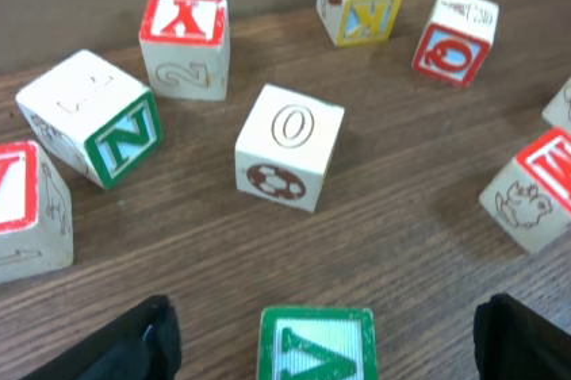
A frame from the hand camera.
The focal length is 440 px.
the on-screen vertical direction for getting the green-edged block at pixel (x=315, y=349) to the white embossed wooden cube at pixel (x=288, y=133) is up
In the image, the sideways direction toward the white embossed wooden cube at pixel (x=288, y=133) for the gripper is left.
